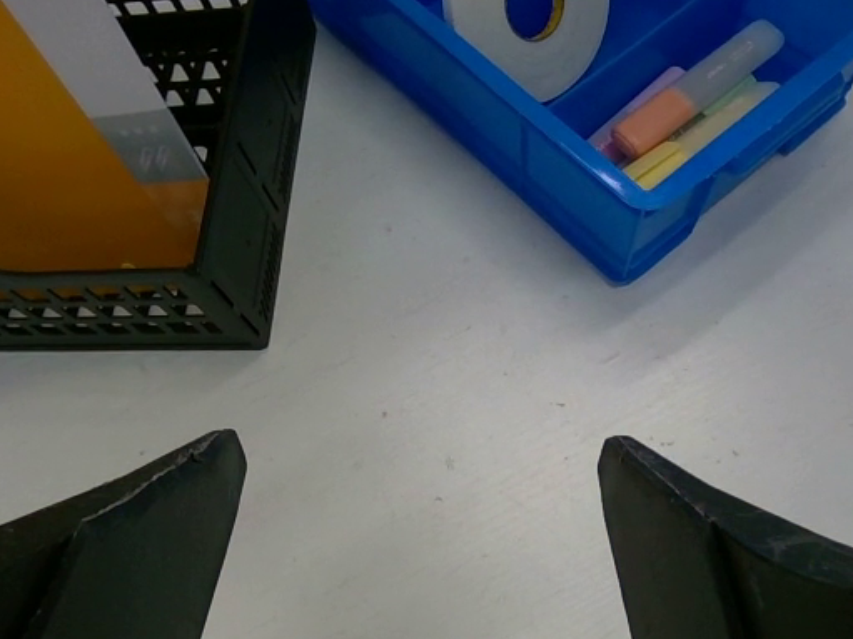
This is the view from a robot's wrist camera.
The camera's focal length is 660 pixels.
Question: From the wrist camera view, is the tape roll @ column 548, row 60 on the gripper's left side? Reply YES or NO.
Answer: NO.

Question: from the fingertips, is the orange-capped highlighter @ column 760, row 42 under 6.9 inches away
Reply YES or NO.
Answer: NO.

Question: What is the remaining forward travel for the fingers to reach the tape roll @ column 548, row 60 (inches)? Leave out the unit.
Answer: 12.2

